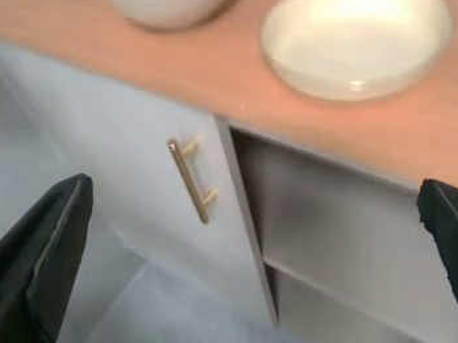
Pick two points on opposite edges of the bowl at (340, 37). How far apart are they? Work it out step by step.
Real size: about 14.6 cm
Opposite edges: (261, 37), (450, 37)
Apparent size = 450 - 261 = 189 px
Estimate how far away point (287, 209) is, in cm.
72.9
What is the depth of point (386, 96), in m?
0.332
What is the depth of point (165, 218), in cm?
70.7
